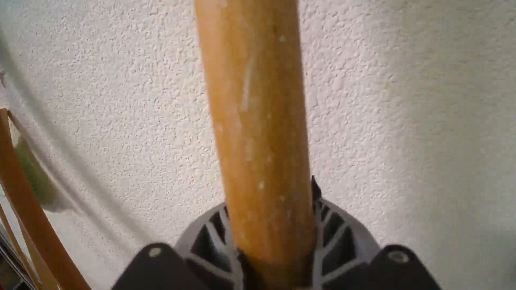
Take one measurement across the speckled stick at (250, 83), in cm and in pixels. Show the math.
Actual size ≈ 2.8 cm
Endpoints: (206, 88), (303, 79)
Apparent size = √((303 - 206)² + (88 - 79)²) = 97 px
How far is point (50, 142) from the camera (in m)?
0.287
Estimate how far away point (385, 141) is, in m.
0.177
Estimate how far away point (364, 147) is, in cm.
18.3
